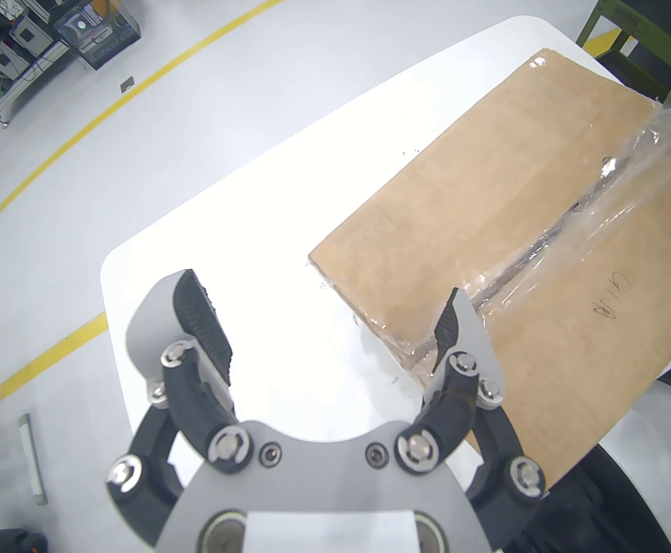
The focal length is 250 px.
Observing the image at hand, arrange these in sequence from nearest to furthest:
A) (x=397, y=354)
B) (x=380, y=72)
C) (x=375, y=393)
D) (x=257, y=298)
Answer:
(x=397, y=354), (x=375, y=393), (x=257, y=298), (x=380, y=72)

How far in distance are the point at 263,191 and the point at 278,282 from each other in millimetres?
170

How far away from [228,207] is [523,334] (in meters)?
0.457

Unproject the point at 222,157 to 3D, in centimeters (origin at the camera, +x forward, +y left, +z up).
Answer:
(132.8, 56.6, 65.7)

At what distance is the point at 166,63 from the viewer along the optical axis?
65.50 inches

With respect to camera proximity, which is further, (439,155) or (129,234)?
(129,234)

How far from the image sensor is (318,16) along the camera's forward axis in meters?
1.487

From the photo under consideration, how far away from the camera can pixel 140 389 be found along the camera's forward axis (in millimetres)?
407

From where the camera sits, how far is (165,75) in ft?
5.346

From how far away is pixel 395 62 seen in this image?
1266 millimetres

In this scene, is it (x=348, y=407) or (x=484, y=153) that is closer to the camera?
(x=484, y=153)

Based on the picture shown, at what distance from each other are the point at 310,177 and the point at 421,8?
1.824 meters

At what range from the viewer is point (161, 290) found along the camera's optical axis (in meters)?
0.088

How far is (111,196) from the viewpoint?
1.440 metres

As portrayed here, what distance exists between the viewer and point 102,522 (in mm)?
984

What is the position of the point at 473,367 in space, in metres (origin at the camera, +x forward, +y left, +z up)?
(0.082, -0.049, -0.030)

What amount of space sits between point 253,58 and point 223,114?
17.66 inches

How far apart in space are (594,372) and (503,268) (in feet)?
0.305

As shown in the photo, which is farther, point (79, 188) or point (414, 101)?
point (79, 188)

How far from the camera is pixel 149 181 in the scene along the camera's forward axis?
139.9cm

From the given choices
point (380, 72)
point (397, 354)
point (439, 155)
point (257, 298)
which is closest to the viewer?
point (397, 354)

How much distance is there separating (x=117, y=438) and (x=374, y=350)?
1.397 meters

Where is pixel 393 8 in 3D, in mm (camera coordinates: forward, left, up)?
(1393, -406, 1642)
